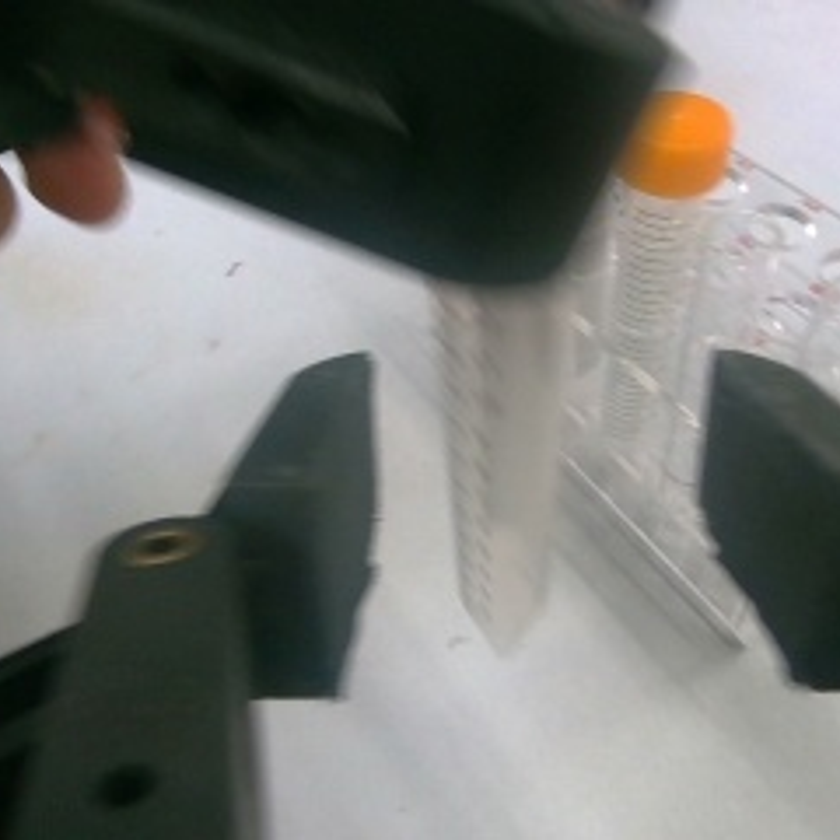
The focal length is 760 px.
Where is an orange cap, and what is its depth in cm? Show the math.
Location: (673, 162)
Opposite edges: (662, 195), (701, 97)
Apparent span = √((701 - 662)² + (195 - 97)²) = 105 px
True span ≈ 2.0 cm
Distance from the camera = focal length × true span / apparent span = 760 × 2.0 / 105 = 14.5 cm
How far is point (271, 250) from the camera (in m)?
0.313
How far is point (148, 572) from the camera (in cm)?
6.9
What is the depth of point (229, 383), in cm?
27.2
